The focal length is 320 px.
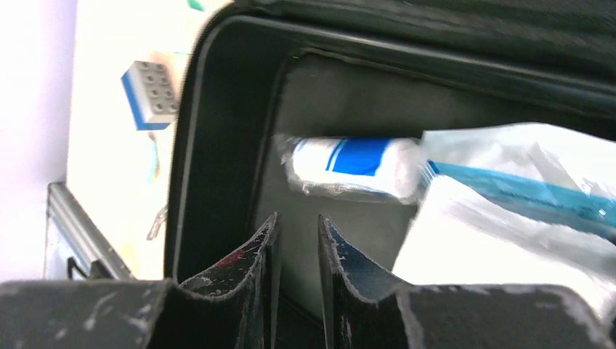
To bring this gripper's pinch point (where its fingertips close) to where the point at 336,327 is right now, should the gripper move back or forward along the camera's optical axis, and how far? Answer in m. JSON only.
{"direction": "back", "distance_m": 0.060}

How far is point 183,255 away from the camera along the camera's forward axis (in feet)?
0.789

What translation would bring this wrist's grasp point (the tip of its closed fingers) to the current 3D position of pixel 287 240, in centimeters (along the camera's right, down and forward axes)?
(-1.4, 3.4, 12.2)

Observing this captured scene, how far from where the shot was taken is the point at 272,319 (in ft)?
0.407

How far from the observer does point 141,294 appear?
0.109 ft

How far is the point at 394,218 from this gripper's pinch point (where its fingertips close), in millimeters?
90

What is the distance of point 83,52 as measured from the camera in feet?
1.490

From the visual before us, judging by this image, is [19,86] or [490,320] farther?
[19,86]

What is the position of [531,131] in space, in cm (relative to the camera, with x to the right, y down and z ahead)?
(10.3, -2.1, 14.4)

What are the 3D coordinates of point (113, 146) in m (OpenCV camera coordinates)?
(-0.277, -0.043, 0.443)

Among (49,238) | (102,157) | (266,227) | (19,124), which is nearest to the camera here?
(266,227)

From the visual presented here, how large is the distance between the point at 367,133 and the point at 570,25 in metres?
0.136

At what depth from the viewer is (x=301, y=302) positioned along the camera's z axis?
0.272 m

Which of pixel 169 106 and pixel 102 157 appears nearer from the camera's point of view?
pixel 169 106

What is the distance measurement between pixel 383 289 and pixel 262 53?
0.625 feet

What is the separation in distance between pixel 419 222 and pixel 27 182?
2.346ft

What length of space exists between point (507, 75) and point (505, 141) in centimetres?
5.1

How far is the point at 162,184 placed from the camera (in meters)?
0.384

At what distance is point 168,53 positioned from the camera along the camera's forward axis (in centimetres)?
34.1

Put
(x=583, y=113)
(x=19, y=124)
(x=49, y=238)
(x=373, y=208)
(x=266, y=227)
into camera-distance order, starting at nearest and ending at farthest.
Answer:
(x=266, y=227) → (x=583, y=113) → (x=373, y=208) → (x=19, y=124) → (x=49, y=238)

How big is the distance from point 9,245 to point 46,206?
9.8 centimetres

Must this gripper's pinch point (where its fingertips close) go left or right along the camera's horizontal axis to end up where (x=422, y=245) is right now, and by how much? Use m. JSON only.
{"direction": "right", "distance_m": 0.061}

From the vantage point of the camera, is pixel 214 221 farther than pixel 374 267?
Yes

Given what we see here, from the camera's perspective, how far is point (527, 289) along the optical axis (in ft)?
0.113

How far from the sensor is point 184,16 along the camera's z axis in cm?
31.7

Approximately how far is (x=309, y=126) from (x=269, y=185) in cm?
6.6

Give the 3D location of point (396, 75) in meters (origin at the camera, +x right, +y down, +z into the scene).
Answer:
(0.055, -0.063, 0.197)
